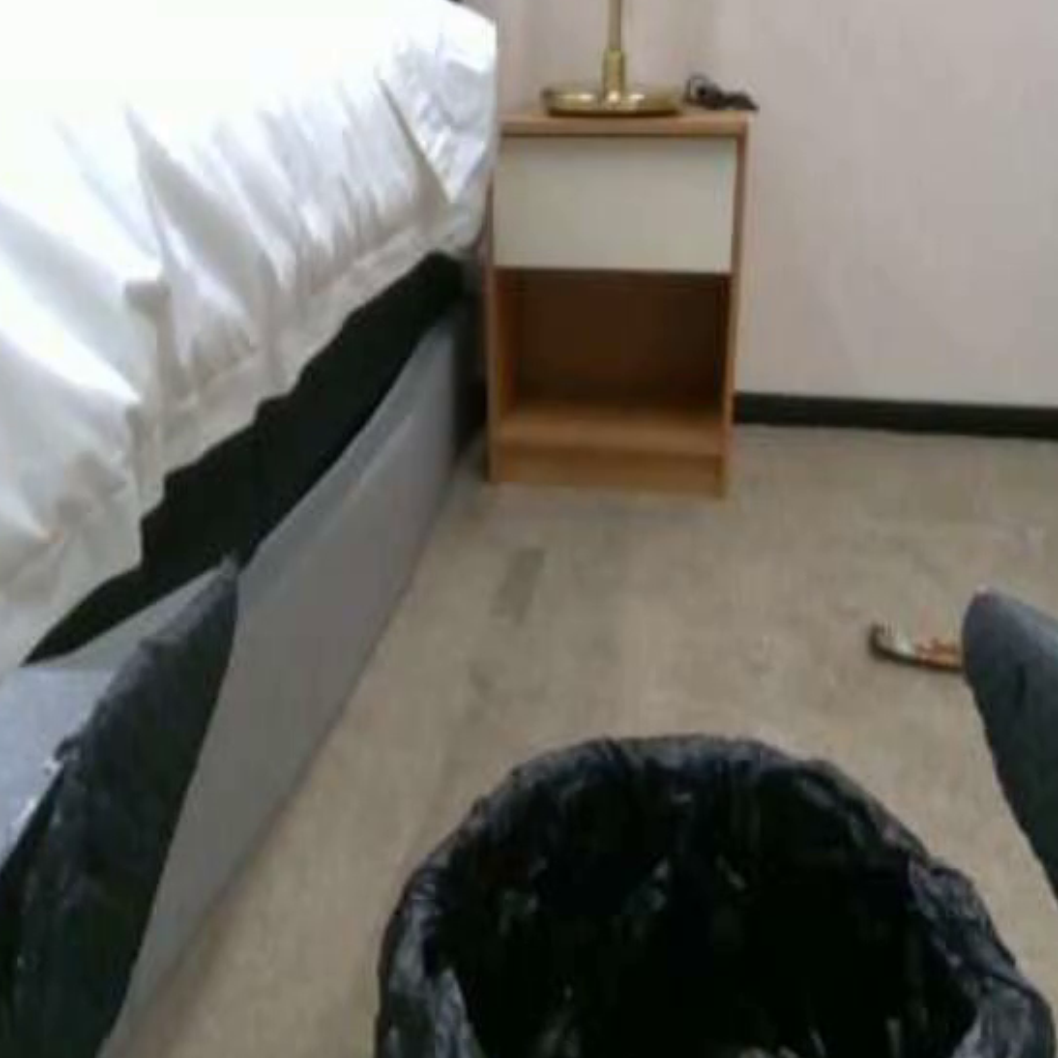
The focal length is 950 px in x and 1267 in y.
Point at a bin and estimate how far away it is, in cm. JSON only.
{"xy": [714, 989], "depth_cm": 52.3}
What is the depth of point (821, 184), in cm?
168.9
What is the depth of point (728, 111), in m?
1.508
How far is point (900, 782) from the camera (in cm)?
98.9
